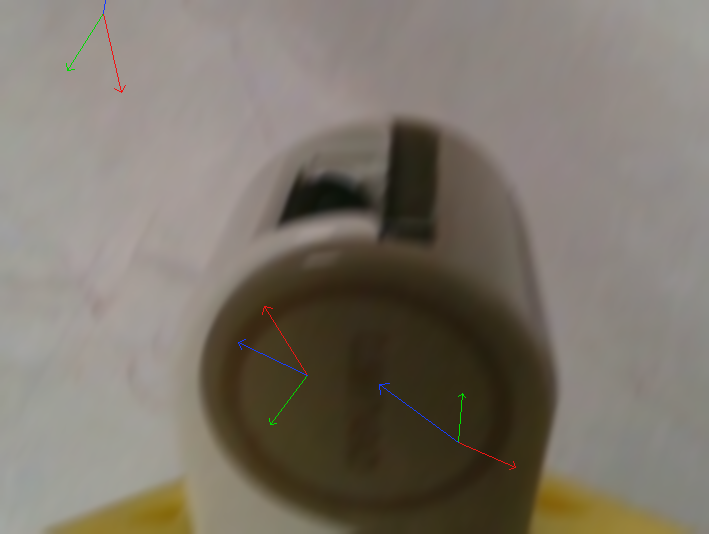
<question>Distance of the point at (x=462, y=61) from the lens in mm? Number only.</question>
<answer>256</answer>
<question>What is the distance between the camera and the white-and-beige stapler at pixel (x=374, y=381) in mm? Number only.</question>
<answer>58</answer>
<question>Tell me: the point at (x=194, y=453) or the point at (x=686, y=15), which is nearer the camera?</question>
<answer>point at (x=194, y=453)</answer>
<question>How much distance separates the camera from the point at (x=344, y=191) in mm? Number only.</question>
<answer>64</answer>
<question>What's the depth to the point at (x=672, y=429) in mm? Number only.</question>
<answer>207</answer>
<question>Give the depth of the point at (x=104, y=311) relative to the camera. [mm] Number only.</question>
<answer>216</answer>
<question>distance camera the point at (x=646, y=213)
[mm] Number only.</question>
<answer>234</answer>
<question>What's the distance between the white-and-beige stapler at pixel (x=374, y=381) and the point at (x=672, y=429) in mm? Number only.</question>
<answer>173</answer>
